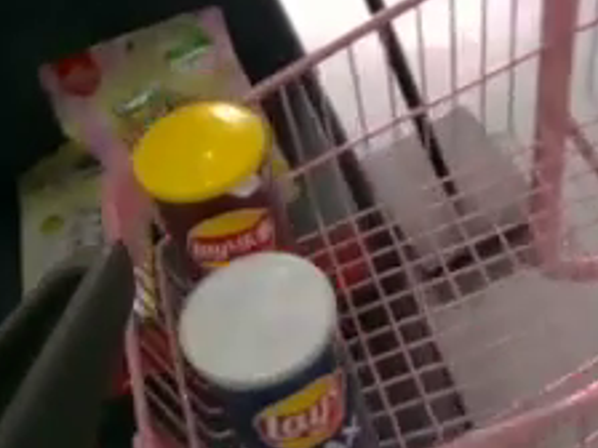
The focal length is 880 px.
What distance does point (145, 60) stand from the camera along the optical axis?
75.3cm

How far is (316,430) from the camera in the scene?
39.3 centimetres

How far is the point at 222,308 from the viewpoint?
1.231 ft

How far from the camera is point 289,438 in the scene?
387mm

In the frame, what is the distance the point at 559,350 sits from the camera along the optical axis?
1.17 m

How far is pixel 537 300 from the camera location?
1211mm

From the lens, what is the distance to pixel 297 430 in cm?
38.5

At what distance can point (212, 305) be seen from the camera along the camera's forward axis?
0.38m
